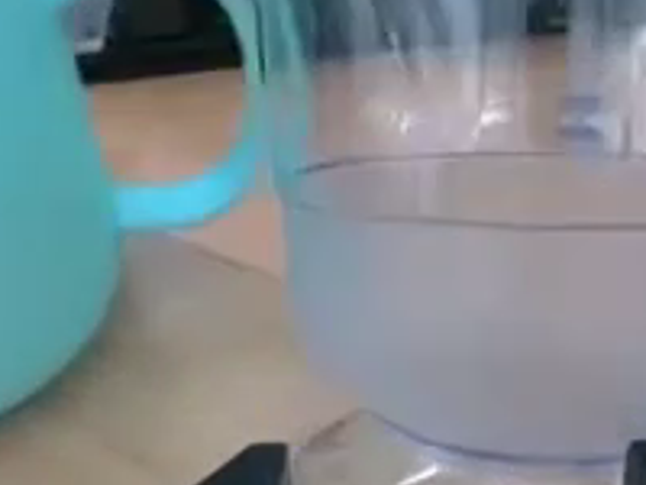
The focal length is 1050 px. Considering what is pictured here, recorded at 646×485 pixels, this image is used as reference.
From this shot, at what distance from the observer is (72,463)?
19.6 centimetres

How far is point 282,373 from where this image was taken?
208 mm

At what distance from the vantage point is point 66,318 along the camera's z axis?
20.5cm

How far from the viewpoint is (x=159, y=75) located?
1.890ft

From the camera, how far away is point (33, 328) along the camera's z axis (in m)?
0.199

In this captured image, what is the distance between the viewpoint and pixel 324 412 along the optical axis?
0.199 meters

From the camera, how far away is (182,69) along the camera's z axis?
573mm

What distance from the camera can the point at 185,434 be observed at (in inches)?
7.80
